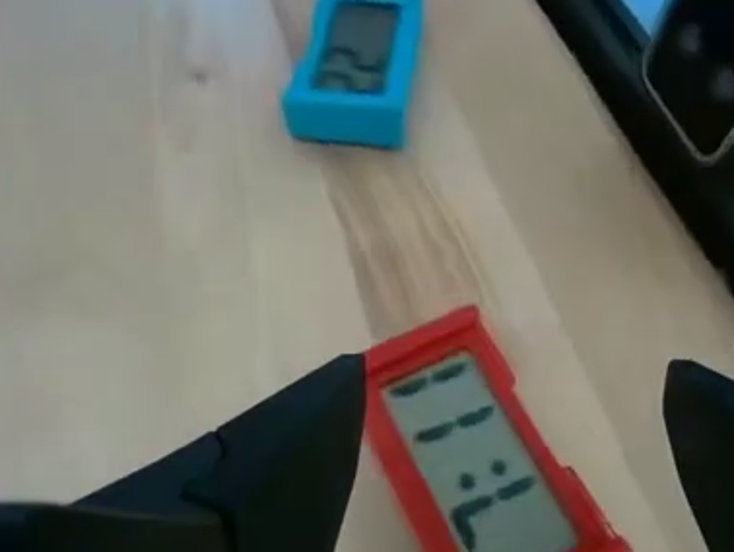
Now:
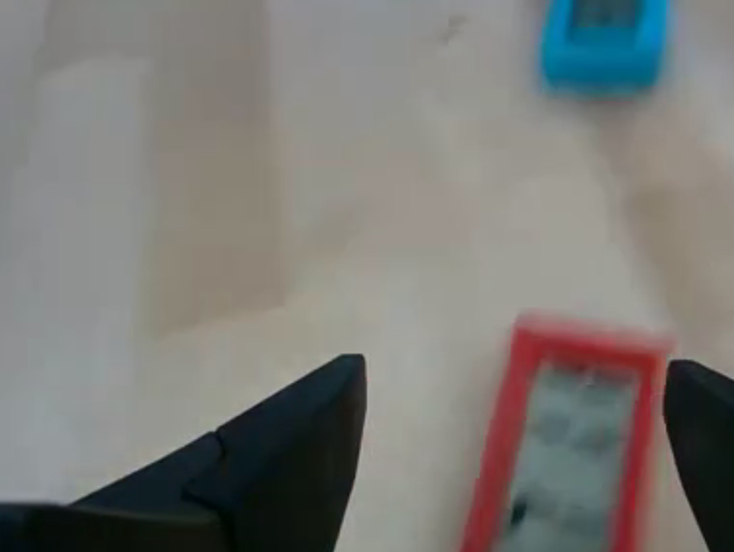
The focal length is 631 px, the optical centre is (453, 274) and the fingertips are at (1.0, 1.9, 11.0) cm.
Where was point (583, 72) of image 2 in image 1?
[328, 123]
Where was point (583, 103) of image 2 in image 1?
[328, 155]
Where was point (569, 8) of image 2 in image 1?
[320, 56]
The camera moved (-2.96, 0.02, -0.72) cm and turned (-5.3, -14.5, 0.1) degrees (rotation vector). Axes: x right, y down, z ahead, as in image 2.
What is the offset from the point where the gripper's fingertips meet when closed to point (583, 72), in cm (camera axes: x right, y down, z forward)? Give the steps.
Same point in image 1: (328, 123)
Lens distortion: small
Corrected for the turn = (328, 123) rotated by (5.3, 14.5, -0.1) degrees = (488, 63)
Shift in x = 488 - 583 = -95 px
Pixels from centre = 488 - 453 = 35 px
Depth = (focal length × move right - pixels from centre × move ahead) / shift = (631 × (-2.96) - 35 × (-0.72)) / (-95) = (-1867.76 - (-25.2)) / (-95) = -1842.56 / (-95) = 19.4 cm
Right of the camera = (x - centre x) × depth / focal length = (583 - 453) × 19.4 / 631 = 4.0 cm
Down from the camera = (y - centre y) × depth / focal length = (72 - 274) × 19.4 / 631 = -6.2 cm
From the fingertips = (right, down, depth) - fingertips = (4.0, -6.2, 19.4) - (1.0, 1.9, 11.0) = (3.0, -8.1, 8.4) cm
Would the fingertips close on that exact spot? no
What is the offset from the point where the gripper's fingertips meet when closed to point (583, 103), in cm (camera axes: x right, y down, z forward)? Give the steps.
Same point in image 1: (328, 155)
Lens distortion: small
Corrected for the turn = (328, 155) rotated by (5.3, 14.5, -0.1) degrees = (488, 96)
Shift in x = 488 - 583 = -95 px
Pixels from centre = 488 - 453 = 35 px
Depth = (focal length × move right - pixels from centre × move ahead) / shift = (631 × (-2.96) - 35 × (-0.72)) / (-95) = (-1867.76 - (-25.2)) / (-95) = -1842.56 / (-95) = 19.4 cm
Right of the camera = (x - centre x) × depth / focal length = (583 - 453) × 19.4 / 631 = 4.0 cm
Down from the camera = (y - centre y) × depth / focal length = (103 - 274) × 19.4 / 631 = -5.3 cm
From the fingertips = (right, down, depth) - fingertips = (4.0, -5.3, 19.4) - (1.0, 1.9, 11.0) = (3.0, -7.2, 8.4) cm
Would the fingertips close on that exact spot? no
